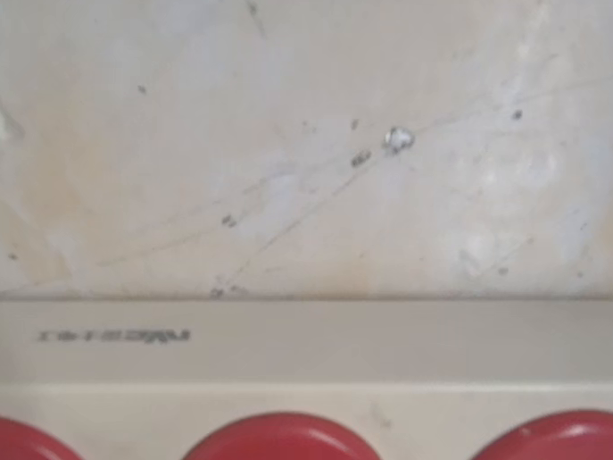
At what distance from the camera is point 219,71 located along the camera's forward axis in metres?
0.102

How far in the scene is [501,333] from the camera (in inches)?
4.00

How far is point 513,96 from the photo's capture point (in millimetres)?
111

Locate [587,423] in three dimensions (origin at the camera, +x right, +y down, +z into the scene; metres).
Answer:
(0.040, 0.027, 0.089)

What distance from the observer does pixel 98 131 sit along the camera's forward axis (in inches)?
3.96

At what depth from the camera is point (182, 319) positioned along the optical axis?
0.311 feet

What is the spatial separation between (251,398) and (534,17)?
73 mm

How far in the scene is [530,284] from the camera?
119 millimetres

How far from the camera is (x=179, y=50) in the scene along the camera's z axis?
101 millimetres

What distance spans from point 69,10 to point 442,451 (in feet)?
0.276

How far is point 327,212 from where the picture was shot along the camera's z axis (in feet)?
0.361

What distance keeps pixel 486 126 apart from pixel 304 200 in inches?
1.27

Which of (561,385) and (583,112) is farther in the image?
(583,112)

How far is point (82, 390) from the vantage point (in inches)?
2.99

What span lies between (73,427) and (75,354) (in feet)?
0.035

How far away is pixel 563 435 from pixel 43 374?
75 millimetres

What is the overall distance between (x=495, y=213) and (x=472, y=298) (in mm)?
15

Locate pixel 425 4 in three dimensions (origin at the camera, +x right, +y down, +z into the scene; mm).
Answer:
(17, -31, 106)

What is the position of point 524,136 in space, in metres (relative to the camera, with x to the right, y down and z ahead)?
(0.036, -0.013, 0.113)
